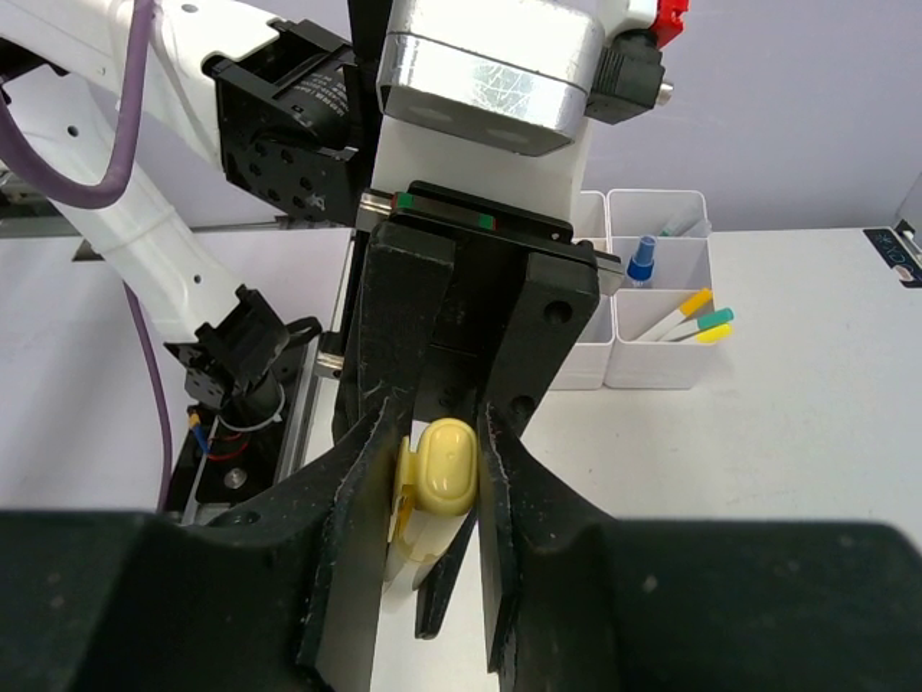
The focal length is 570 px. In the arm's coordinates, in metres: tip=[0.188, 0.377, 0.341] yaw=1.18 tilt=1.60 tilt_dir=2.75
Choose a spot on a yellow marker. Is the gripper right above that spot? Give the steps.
Yellow marker: pixel (437, 475)
Where the gripper would land: (472, 679)
Offset right in the picture ~ 0.002 m
Offset up in the picture ~ -0.026 m, ignoring height (the point only appears above the landing spot because of the viewpoint)
Picture right, in the arm's axes = (cos(yaw), sin(yaw)) = (cos(1.18), sin(1.18)) = (0.381, 0.925)
Picture up, in the arm's axes = (-sin(yaw), cos(yaw)) = (-0.925, 0.381)
Move = offset right * picture right + offset up * picture up = 0.002 * (0.381, 0.925) + (-0.026) * (-0.925, 0.381) = (0.025, -0.008) m
Target = tip + move = (0.188, 0.377) + (0.025, -0.008) = (0.213, 0.369) m
Distance to move = sqrt(0.025**2 + (-0.008)**2) = 0.026 m
Lined up (within 0.02 m)? 0.026 >= 0.02, so no
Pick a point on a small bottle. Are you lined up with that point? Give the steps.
Small bottle: pixel (641, 263)
Where the gripper would land: (472, 679)
Offset right in the picture ~ 0.163 m
Offset up in the picture ~ 0.329 m
Picture right, in the arm's axes = (cos(yaw), sin(yaw)) = (cos(1.18), sin(1.18)) = (0.381, 0.925)
Picture up, in the arm's axes = (-sin(yaw), cos(yaw)) = (-0.925, 0.381)
Move = offset right * picture right + offset up * picture up = 0.163 * (0.381, 0.925) + 0.329 * (-0.925, 0.381) = (-0.242, 0.276) m
Target = tip + move = (0.188, 0.377) + (-0.242, 0.276) = (-0.054, 0.653) m
Distance to move = sqrt((-0.242)**2 + 0.276**2) = 0.367 m
Lined up (within 0.02 m)? 0.367 >= 0.02, so no
